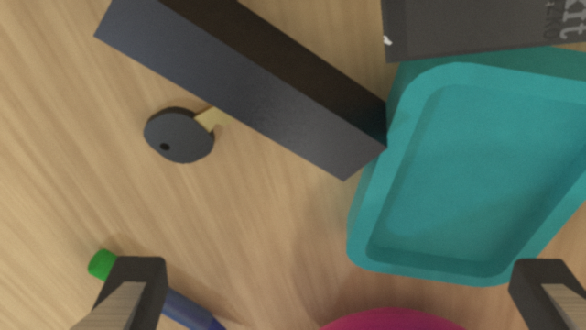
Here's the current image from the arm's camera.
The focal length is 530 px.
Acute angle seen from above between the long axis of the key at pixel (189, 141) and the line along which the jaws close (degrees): 37
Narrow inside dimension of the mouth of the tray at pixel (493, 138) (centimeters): 5.8
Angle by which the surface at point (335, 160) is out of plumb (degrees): 90
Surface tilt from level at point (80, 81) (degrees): 0
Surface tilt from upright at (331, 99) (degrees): 0
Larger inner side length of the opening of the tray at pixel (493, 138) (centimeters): 9.4
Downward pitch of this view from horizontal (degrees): 43
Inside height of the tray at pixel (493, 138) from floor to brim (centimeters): 0.8
